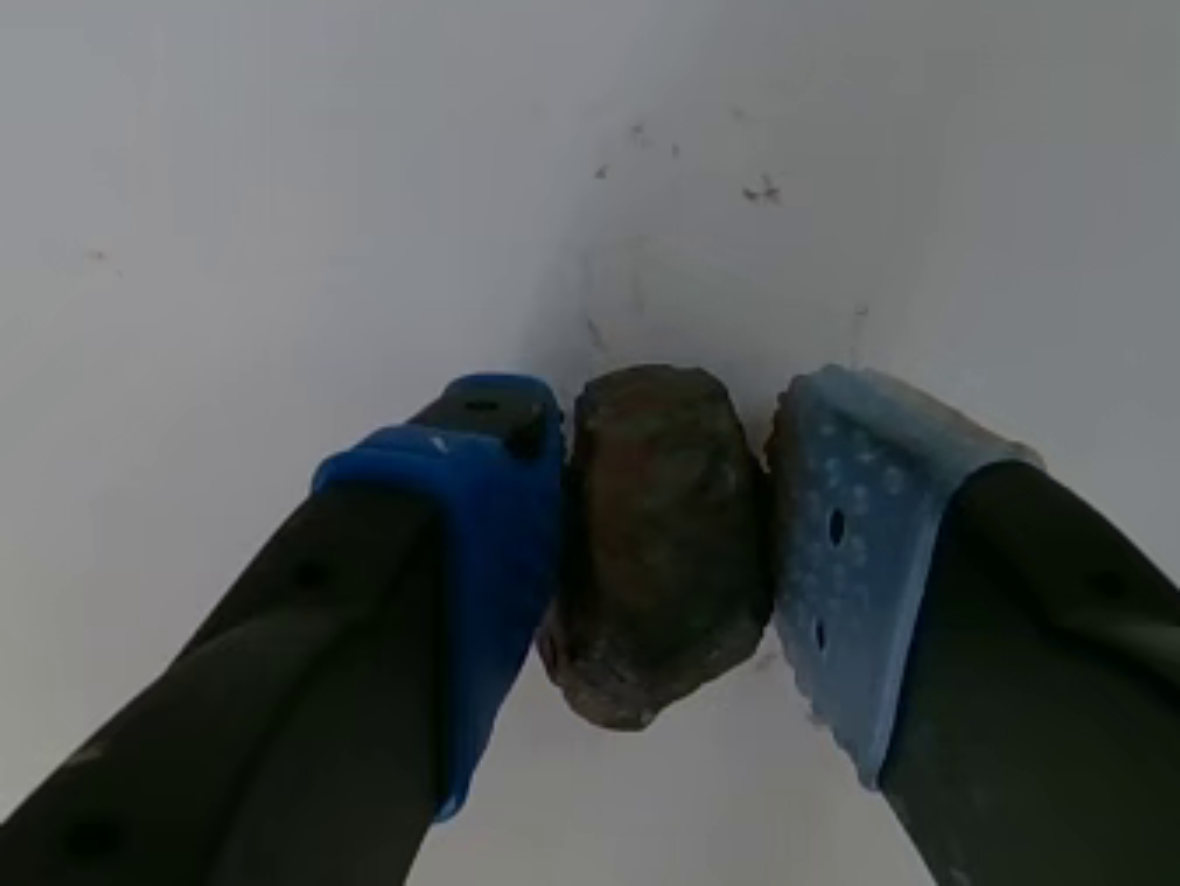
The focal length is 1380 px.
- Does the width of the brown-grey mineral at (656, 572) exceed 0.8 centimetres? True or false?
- true
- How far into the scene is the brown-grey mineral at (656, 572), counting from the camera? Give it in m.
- 0.119 metres
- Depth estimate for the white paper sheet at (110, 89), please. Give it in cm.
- 11.1 centimetres
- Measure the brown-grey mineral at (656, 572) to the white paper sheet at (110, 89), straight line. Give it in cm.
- 6.0 centimetres
